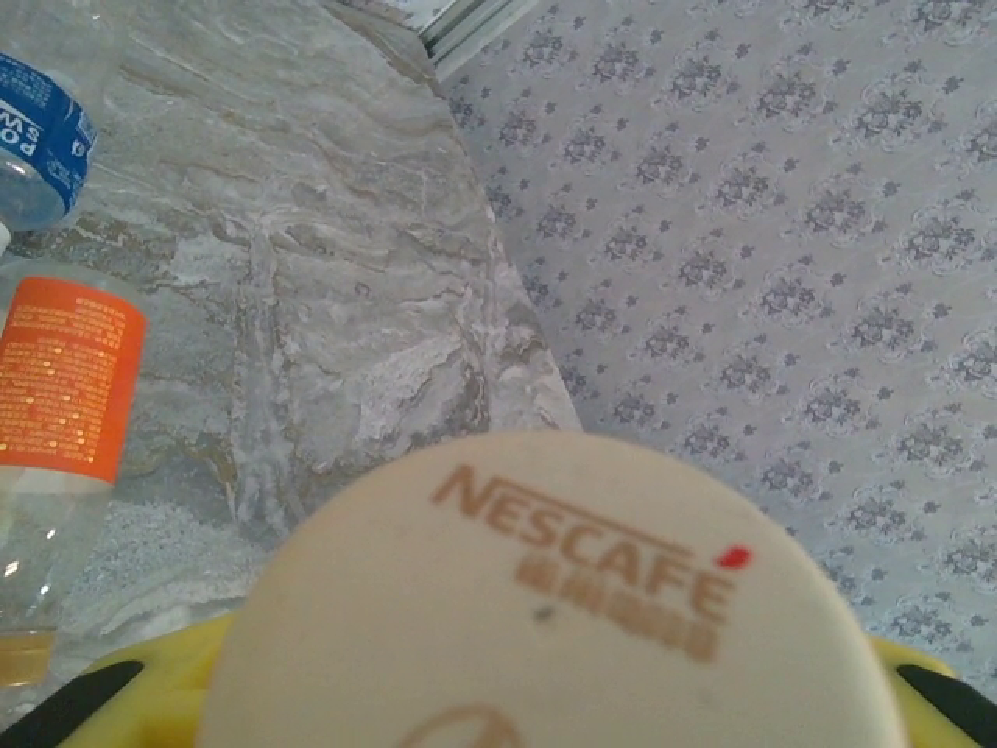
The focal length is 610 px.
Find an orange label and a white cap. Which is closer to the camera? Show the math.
Orange label: at (70, 343), depth ≈ 23.8 cm
White cap: at (535, 533), depth ≈ 6.4 cm
Compare the depths: 6.4 < 23.8
Answer: white cap
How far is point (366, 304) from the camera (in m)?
0.46
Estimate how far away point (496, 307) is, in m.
0.60
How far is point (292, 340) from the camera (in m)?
0.40
